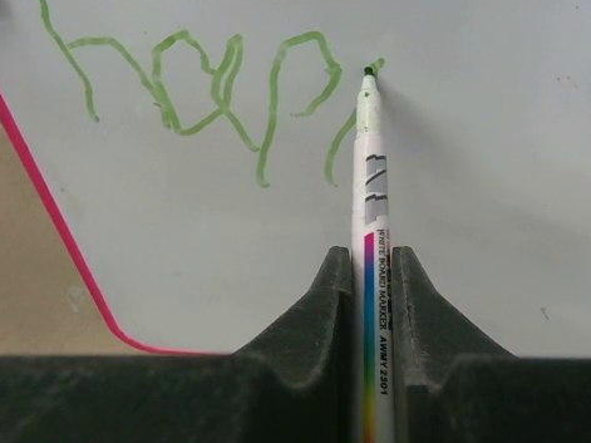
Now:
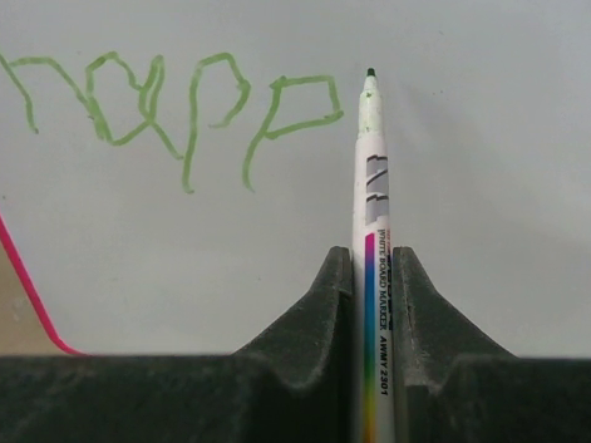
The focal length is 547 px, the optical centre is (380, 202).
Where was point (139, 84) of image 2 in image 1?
[213, 68]
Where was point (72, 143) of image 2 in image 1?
[136, 134]
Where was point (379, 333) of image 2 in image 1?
on the gripper
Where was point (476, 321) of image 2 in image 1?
[572, 323]
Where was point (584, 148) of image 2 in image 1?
out of view
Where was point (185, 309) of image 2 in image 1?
[253, 307]
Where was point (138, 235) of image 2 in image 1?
[206, 231]
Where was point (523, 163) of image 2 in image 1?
out of view
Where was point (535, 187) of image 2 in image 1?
out of view
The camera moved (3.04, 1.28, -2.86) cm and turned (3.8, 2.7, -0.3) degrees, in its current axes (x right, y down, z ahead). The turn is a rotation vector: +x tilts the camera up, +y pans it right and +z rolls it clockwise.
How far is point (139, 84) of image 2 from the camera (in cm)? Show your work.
Same point in image 1: (213, 68)
Lens distortion: small
Corrected for the turn = (213, 68) rotated by (-3.8, -2.7, 0.3) degrees = (188, 103)
Parallax in x = 188 - 139 = 49 px
Pixels from centre = 188 - 380 = -192 px
Depth = (focal length * move right - pixels from centre * move ahead) / parallax = (547 * 3.04 - (-192) * (-2.86)) / 49 = (1662.88 - 549.12) / 49 = 1113.76 / 49 = 22.7 cm
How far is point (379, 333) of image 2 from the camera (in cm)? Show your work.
Same point in image 1: it moves with the camera, so can't triangulate
Depth ~ 8.9 cm
